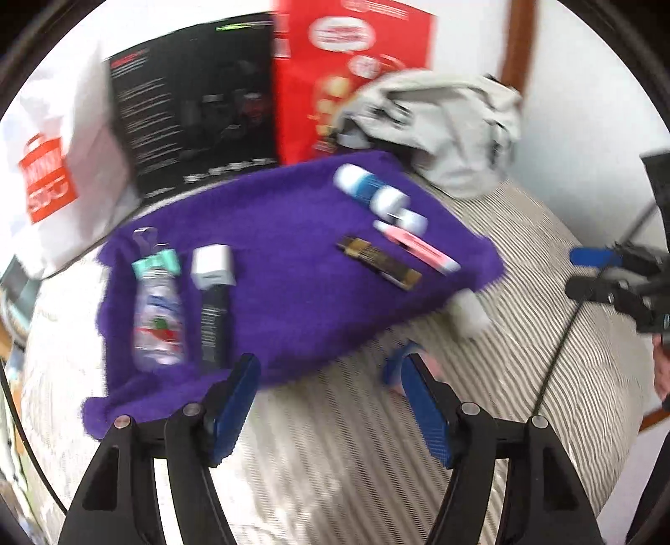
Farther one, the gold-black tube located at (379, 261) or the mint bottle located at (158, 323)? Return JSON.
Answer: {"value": "gold-black tube"}
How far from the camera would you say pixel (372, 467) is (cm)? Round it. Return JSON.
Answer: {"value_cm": 13}
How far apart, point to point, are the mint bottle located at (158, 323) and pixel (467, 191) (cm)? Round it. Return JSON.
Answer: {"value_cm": 39}
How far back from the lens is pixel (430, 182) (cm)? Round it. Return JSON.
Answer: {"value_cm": 32}
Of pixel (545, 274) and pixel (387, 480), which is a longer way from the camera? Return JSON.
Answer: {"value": "pixel (545, 274)"}
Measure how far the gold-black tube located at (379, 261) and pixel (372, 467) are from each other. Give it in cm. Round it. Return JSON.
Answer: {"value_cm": 16}
